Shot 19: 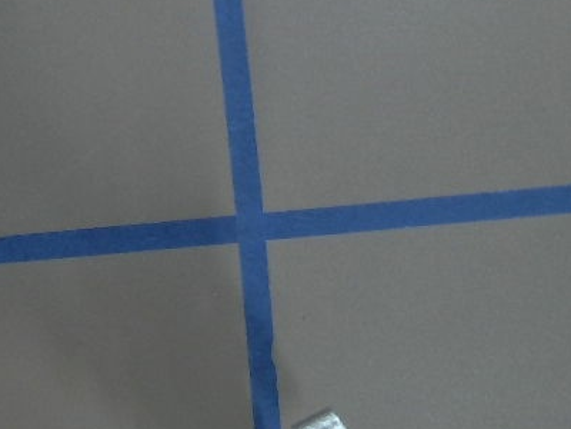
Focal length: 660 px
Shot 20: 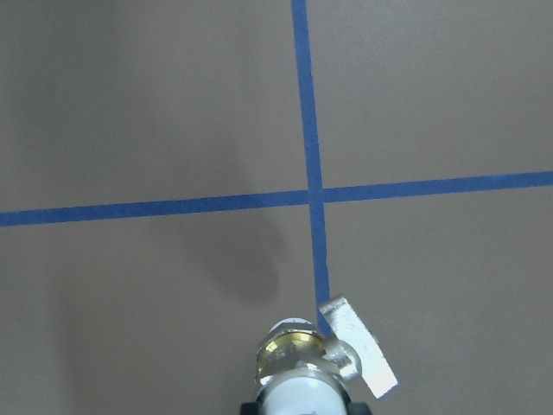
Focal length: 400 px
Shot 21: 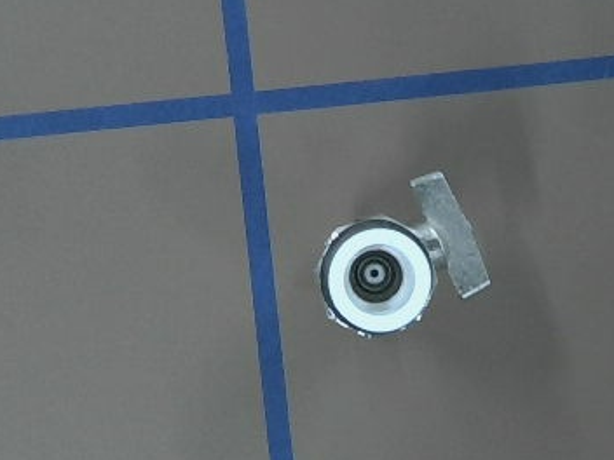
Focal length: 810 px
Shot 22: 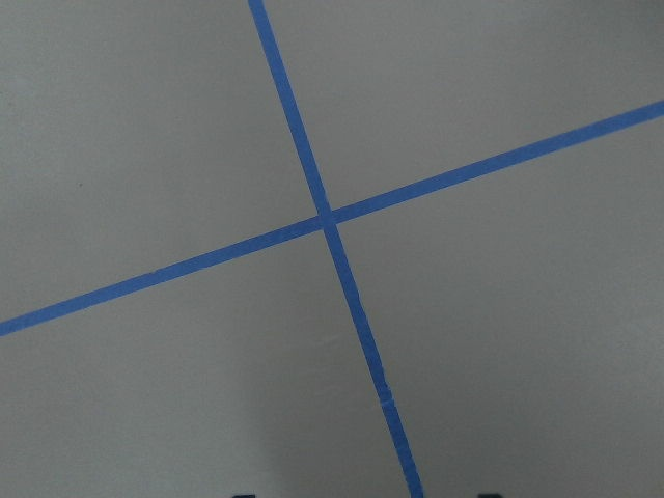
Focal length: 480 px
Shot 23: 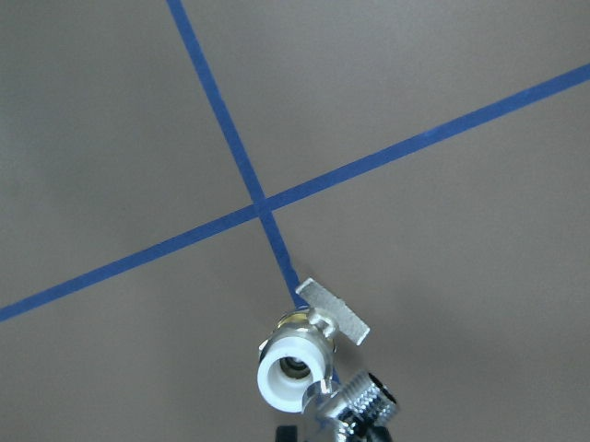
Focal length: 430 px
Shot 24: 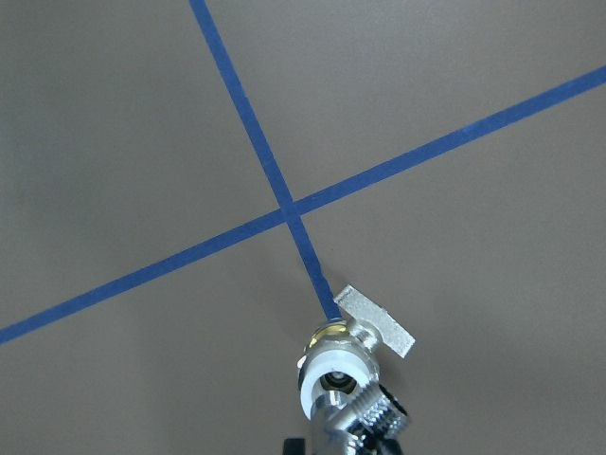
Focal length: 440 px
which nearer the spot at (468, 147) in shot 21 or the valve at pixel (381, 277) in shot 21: the valve at pixel (381, 277) in shot 21
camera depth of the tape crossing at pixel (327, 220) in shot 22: 13.6 in
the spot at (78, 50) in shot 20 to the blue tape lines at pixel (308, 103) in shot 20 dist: 6.4 in
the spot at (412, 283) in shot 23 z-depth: 11.5 in
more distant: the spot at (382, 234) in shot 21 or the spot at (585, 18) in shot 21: the spot at (585, 18) in shot 21
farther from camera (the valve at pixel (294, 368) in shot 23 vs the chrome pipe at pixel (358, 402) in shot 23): the valve
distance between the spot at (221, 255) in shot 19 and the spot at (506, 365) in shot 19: 4.4 in
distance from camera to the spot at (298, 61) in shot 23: 11.8 in
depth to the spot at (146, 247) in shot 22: 13.9 in
